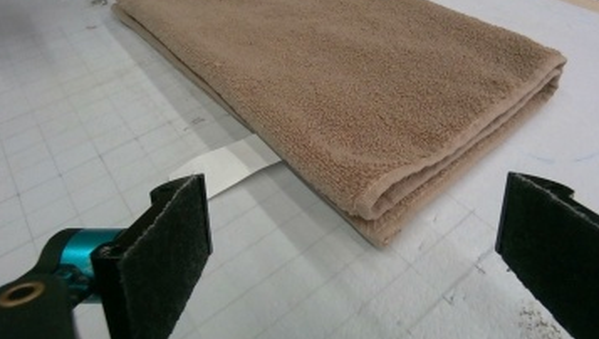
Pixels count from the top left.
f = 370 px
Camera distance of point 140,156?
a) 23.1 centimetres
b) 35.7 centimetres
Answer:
a
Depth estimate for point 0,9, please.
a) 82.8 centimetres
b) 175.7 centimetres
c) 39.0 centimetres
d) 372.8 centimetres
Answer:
c
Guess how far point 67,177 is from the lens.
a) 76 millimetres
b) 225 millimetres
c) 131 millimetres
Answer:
b
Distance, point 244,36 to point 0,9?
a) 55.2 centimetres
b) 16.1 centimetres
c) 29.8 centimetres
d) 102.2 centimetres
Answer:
c
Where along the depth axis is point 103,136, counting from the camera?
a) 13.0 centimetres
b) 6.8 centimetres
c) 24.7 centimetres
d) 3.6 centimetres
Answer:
c
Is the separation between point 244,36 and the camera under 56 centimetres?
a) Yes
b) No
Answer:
a
